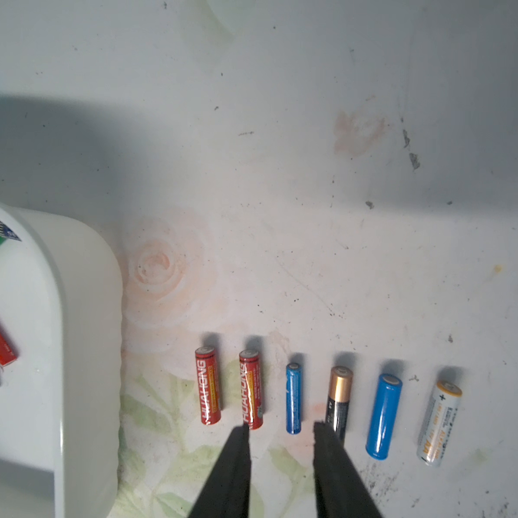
Q: So how far away from us is the white battery seen at (445, 398) in this picture?
A: 174 millimetres
Q: So how far away from us is the slim red battery seen at (205, 353) in this picture?
A: 191 millimetres
Q: How far left or right should I steer the arm to line up with the white battery seen at (445, 398)?
A: right 102 millimetres
Q: What's the left-right separation from the fingertips to the slim red battery seen at (205, 353)?
A: left 44 millimetres
